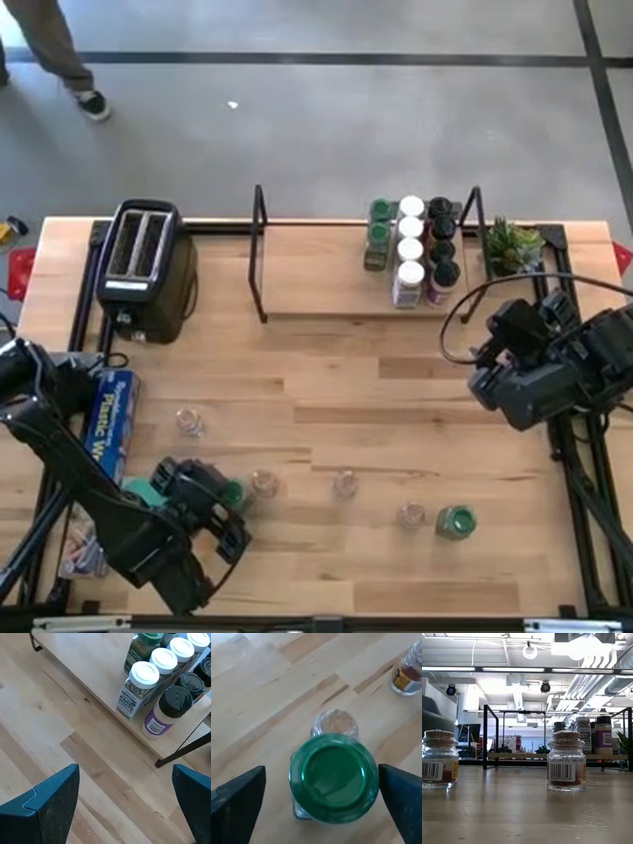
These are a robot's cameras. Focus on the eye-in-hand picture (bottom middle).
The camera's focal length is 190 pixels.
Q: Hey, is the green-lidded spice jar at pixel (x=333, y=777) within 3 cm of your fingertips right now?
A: yes
